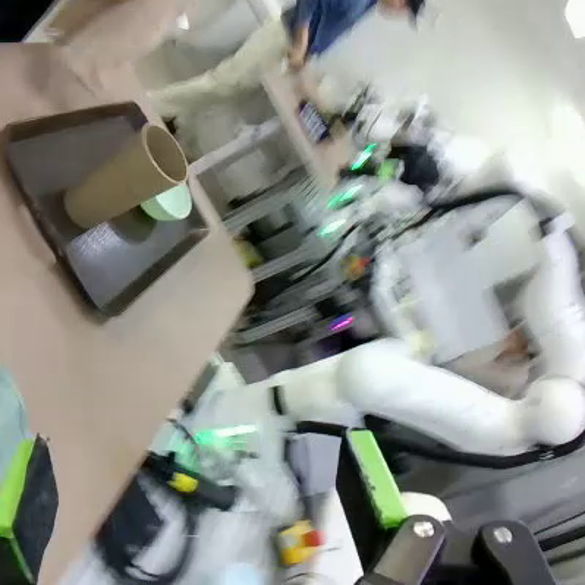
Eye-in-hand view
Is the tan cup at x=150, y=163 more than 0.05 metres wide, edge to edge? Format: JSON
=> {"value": true}
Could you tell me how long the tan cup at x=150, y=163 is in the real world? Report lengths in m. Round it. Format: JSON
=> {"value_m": 0.17}
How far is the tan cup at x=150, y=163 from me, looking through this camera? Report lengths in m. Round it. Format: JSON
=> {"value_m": 0.62}
